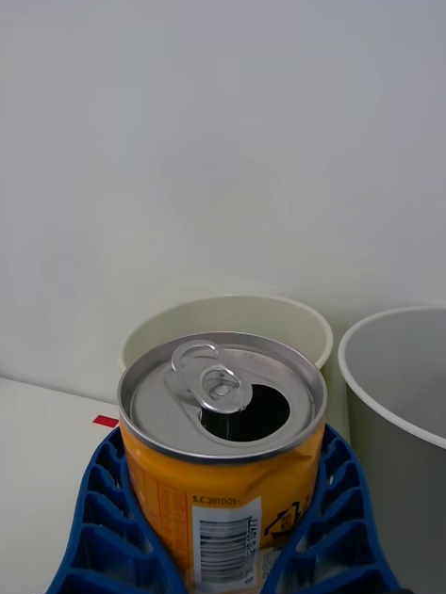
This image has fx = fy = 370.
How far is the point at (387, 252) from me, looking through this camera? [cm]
37.0 cm
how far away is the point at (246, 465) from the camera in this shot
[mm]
82 mm
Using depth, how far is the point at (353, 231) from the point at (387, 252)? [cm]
4.0 cm
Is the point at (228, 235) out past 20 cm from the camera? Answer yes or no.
yes
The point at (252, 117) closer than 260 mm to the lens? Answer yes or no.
no
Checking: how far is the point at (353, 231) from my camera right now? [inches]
14.7 in
